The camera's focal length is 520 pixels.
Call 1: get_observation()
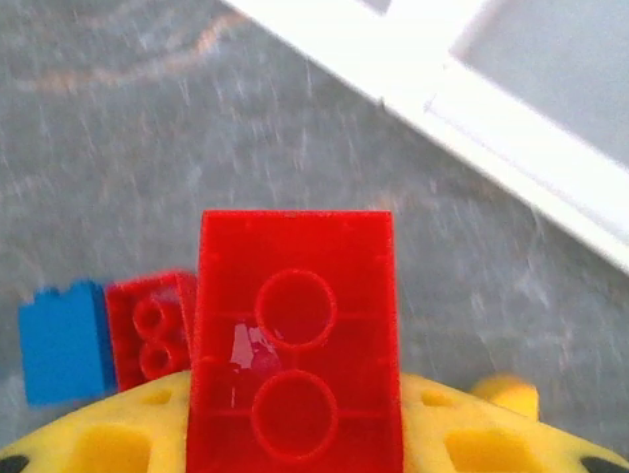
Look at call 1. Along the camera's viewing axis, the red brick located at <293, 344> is 0.078 metres out.
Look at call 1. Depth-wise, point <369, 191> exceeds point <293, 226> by 0.133 metres.
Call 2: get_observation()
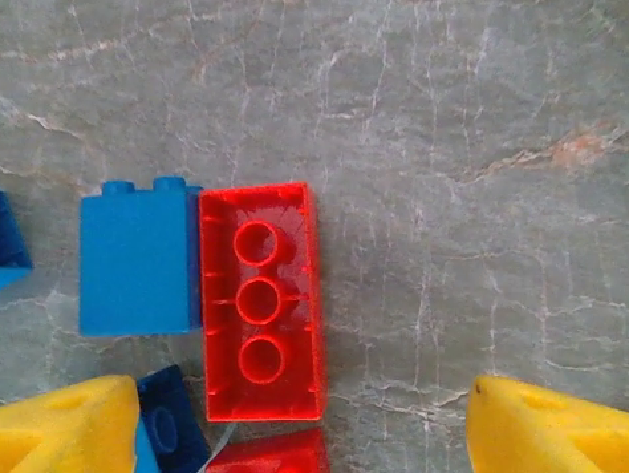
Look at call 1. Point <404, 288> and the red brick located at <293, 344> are 0.138 metres apart.
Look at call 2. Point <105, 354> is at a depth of 0.173 metres.
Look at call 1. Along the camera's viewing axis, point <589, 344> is 0.199 metres out.
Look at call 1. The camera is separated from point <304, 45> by 0.196 metres.
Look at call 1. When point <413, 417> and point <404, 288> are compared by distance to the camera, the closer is point <413, 417>.
